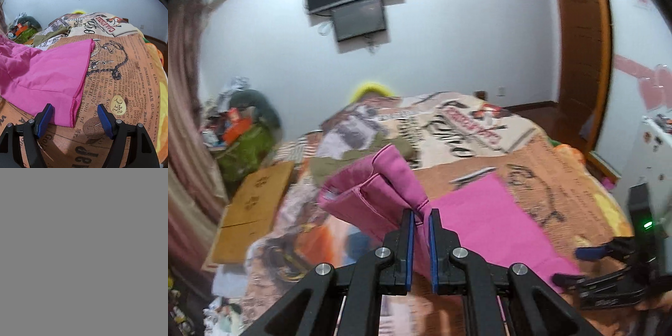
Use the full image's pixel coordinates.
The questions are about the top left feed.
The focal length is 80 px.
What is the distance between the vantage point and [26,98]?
0.113 m

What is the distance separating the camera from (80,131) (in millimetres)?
90

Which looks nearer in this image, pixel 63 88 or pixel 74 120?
pixel 74 120

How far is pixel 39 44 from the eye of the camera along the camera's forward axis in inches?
15.60

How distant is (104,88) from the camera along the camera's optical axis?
0.147m

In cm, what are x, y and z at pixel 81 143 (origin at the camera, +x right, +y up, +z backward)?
(-0.1, -7.2, -7.8)

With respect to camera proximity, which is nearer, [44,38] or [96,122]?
[96,122]

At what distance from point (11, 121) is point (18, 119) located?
1.5cm

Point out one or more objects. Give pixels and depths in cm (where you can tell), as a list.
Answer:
- olive garment [49,34]
- pants [45,72]: 15.5 cm

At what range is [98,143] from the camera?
79mm

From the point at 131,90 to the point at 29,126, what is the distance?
0.615 ft

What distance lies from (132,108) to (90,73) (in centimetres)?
11.4

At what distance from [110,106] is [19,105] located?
0.159 meters

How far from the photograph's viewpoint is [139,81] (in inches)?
6.59

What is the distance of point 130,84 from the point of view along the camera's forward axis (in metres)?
0.162

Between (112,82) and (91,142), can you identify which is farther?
(112,82)

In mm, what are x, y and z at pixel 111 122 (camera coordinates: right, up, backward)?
(30, -40, -74)

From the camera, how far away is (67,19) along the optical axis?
529mm
